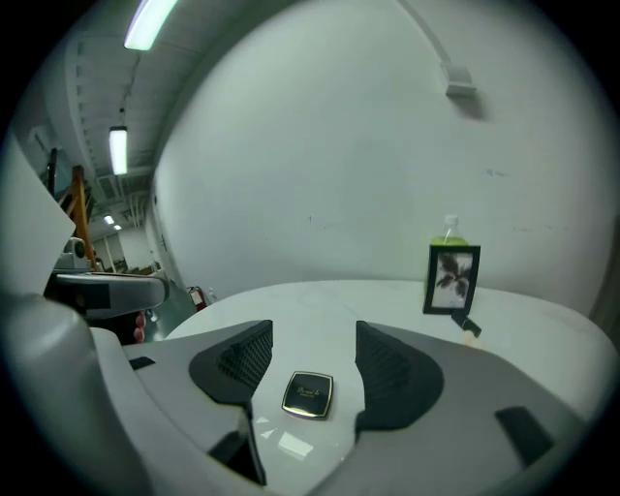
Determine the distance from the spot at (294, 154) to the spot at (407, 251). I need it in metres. 0.501
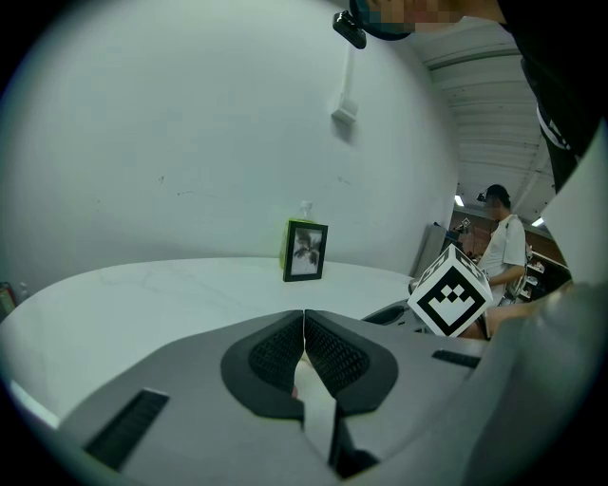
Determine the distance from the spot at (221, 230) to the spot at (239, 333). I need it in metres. 0.399
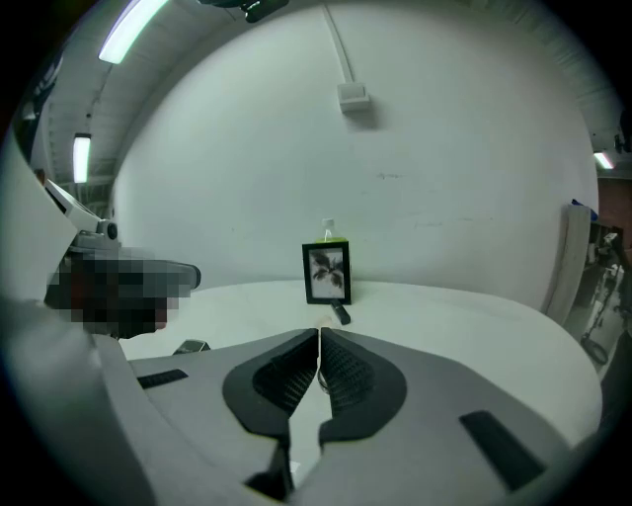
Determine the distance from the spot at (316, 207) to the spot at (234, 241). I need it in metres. 0.378
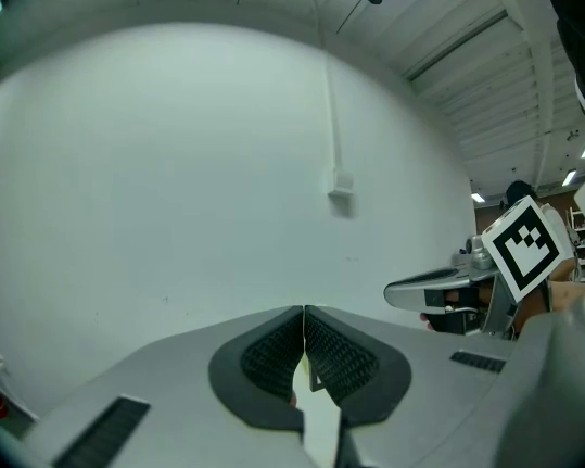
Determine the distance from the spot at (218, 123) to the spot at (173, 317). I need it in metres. 0.602
